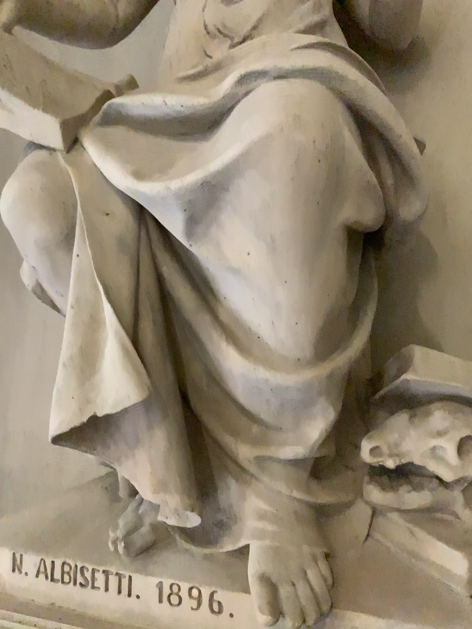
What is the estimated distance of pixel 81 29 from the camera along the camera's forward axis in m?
1.83

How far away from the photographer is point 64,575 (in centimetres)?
141

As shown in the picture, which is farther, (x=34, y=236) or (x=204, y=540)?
(x=204, y=540)

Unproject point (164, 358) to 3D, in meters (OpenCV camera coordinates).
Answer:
(-0.17, 0.11, 1.25)

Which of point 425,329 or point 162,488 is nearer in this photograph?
point 162,488

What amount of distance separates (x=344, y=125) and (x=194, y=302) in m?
0.51

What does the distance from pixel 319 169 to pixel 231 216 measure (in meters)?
0.20

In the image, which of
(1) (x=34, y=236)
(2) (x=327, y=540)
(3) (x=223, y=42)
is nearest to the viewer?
(1) (x=34, y=236)

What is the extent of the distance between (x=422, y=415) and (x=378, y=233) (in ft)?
1.65

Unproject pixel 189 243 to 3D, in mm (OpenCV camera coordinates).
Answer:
(-104, -152, 1148)

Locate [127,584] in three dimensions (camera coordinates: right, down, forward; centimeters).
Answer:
(-28, 70, 134)

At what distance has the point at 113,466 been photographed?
54.9 inches

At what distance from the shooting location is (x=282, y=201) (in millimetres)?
1025

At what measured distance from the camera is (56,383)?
1.20 m

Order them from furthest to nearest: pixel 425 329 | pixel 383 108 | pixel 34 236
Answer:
pixel 425 329, pixel 34 236, pixel 383 108

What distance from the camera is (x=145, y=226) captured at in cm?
126

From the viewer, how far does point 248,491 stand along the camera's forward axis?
4.35ft

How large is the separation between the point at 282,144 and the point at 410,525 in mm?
952

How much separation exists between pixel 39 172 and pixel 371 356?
56.1 inches

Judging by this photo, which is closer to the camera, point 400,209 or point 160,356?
point 160,356

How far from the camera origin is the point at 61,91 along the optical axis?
1.39 metres

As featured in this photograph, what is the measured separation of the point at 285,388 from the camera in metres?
1.19

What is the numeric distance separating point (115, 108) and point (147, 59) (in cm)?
88
